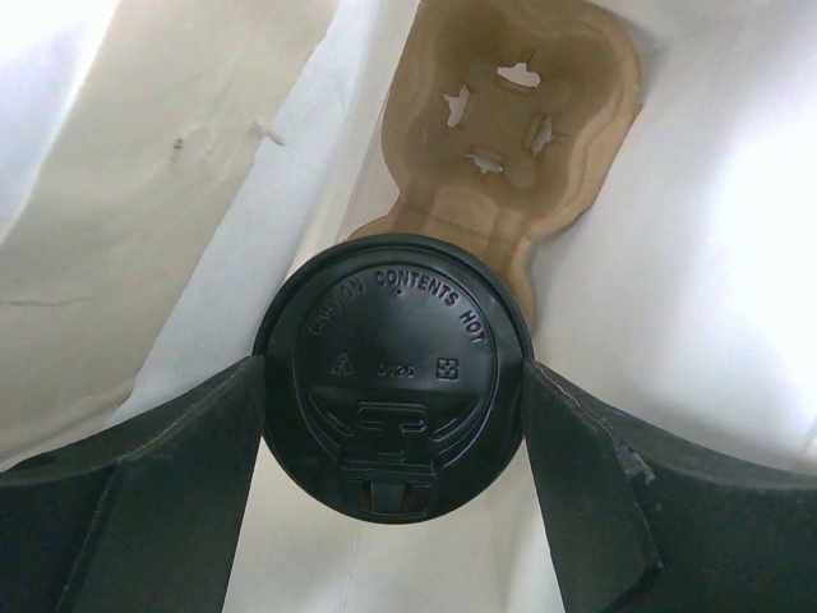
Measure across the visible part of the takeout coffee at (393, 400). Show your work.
Real span ≈ 8.3 cm
Opposite edges: (393, 235), (393, 522)
Span in pixels = 522 - 235 = 287 px
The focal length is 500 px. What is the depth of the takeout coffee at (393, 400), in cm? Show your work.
Distance from the camera = focal length · real span / span in pixels = 500 · 8.3 / 287 = 14.5 cm
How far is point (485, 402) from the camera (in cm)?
14.1
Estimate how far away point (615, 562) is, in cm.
8.3
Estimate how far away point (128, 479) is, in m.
0.073
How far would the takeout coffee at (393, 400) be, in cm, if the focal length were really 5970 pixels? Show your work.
Distance from the camera = focal length · real span / span in pixels = 5970 · 8.3 / 287 = 172.7 cm
